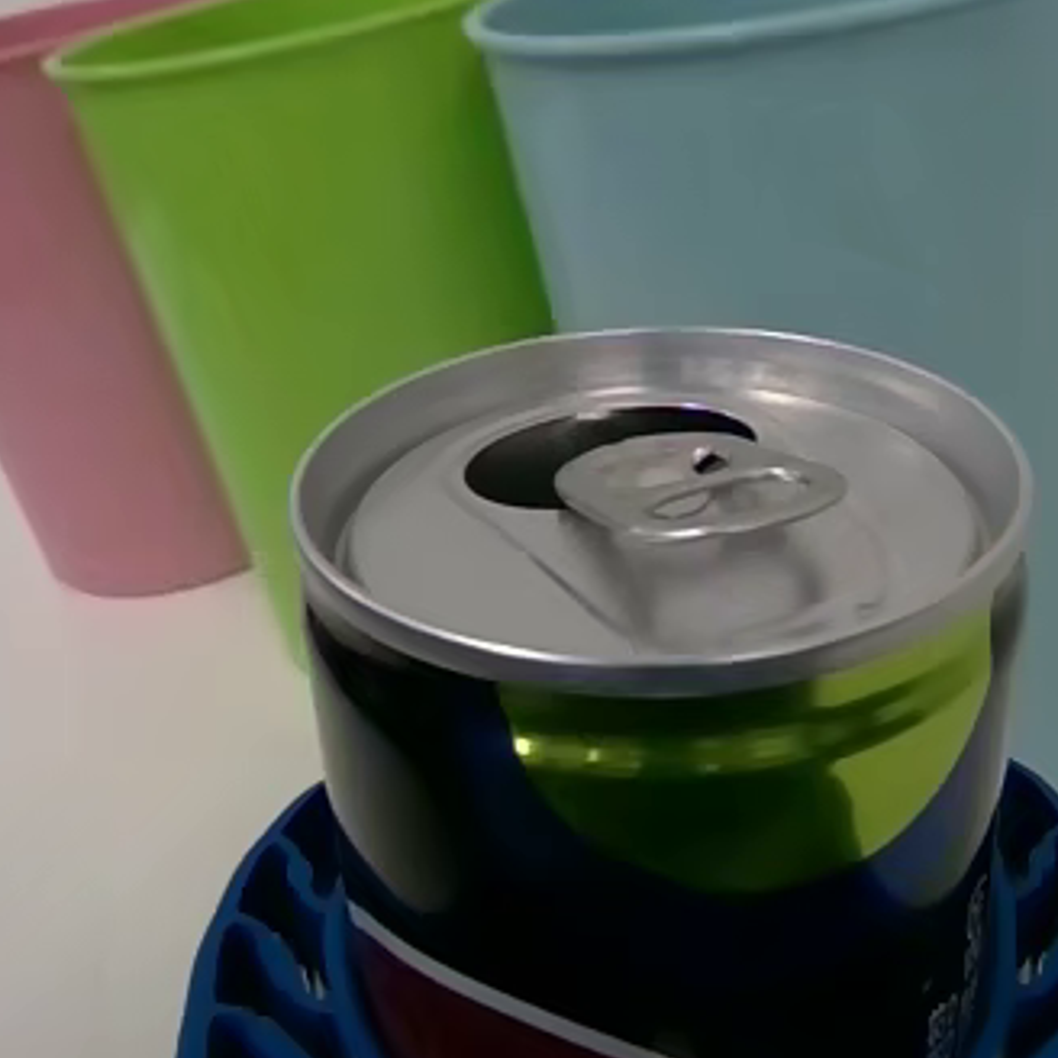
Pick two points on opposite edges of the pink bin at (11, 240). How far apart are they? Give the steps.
Physical span ≈ 25.3 cm
Opposite edges: (64, 5), (80, 588)
Span in the image = √((80 - 64)² + (588 - 5)²) = 583 px
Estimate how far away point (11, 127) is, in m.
0.433
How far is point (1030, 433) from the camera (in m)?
0.277
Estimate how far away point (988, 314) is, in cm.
26.2
